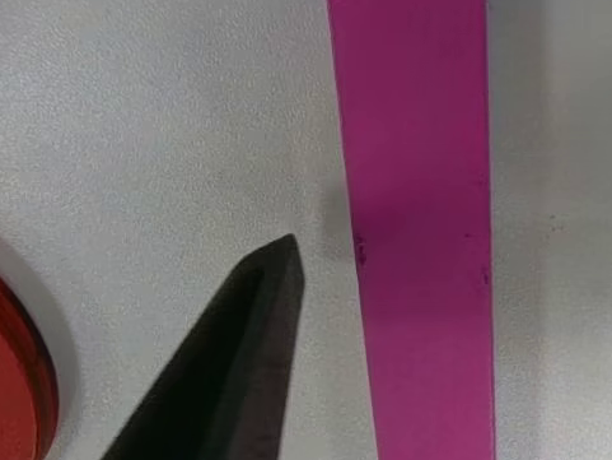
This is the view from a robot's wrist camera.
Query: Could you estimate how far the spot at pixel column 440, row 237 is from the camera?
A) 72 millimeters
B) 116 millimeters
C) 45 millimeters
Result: B) 116 millimeters
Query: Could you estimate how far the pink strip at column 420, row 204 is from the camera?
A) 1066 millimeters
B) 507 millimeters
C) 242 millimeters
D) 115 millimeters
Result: D) 115 millimeters
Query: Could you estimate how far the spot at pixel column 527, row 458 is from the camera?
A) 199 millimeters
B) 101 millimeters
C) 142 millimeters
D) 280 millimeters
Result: C) 142 millimeters
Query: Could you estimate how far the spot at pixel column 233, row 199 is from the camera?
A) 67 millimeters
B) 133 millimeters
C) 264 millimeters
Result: B) 133 millimeters
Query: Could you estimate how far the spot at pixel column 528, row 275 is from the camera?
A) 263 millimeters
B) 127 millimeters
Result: B) 127 millimeters
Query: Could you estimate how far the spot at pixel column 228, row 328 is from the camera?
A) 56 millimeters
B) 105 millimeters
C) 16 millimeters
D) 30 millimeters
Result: B) 105 millimeters
